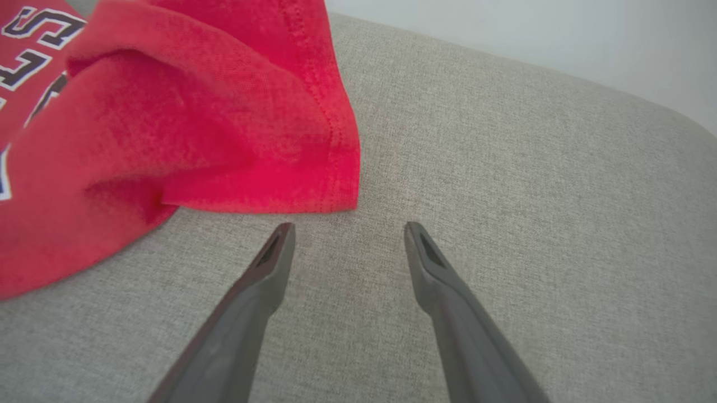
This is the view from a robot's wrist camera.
Q1. Quick one: depth of point x=417, y=92?
A1. approximately 7 inches

Q2. Let me know the depth of point x=645, y=132.
A2. approximately 7 inches

Q3. From the camera's point of view, how much farther is point x=564, y=99 than point x=580, y=361?
A3. approximately 3 inches

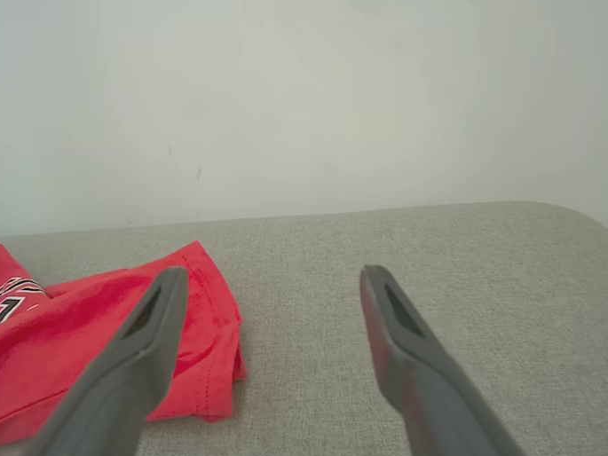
Q4. Quick one: depth of point x=446, y=214?
A4. approximately 17 inches

Q5. Let me know the depth of point x=540, y=182.
A5. approximately 23 inches

Q6. From the camera's point of view, how much farther is point x=582, y=401 than point x=76, y=420?
A6. approximately 6 inches

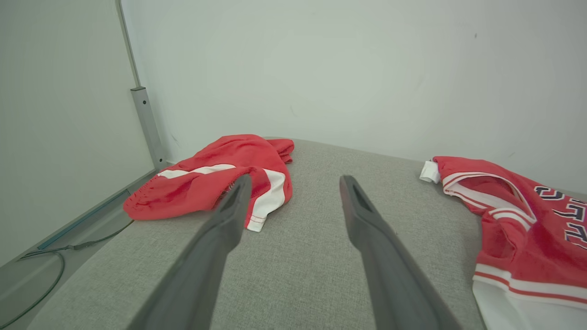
Q7. Quick one: depth of point x=198, y=196?
A7. approximately 10 inches

Q8. Let me know the depth of point x=251, y=263.
A8. approximately 9 inches

Q9. From the camera's point of view, how much farther is point x=137, y=88 than point x=521, y=224?
A9. approximately 18 inches

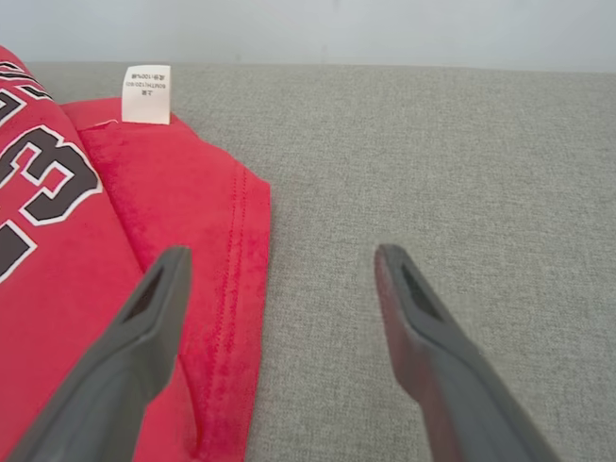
Q10. Quick one: depth of point x=525, y=27?
A10. approximately 17 inches

Q11. Let me know the depth of point x=22, y=144.
A11. approximately 9 inches

